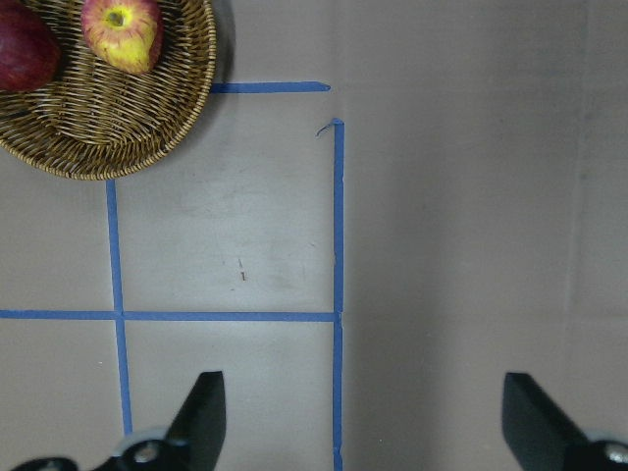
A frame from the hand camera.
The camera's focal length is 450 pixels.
- camera-to-point at (55,147) distance (m): 0.444
- the apple @ (122,29) depth estimate (m): 0.387
- Euclidean the apple @ (122,29)–the point at (545,322) (m): 0.491
- est. distance the point at (511,133) to the point at (390,418) (m): 0.322
